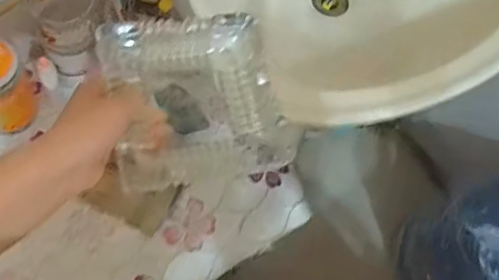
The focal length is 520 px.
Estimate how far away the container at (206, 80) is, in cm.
47.8
